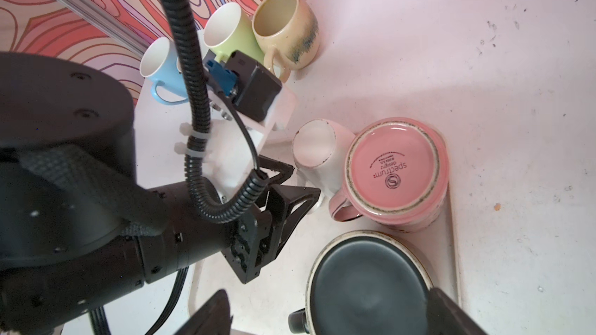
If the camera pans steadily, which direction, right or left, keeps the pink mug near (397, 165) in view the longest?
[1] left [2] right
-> [2]
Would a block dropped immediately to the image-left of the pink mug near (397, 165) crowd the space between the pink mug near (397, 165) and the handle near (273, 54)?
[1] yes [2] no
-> [1]
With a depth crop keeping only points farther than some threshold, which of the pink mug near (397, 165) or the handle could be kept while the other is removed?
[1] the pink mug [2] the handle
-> [2]
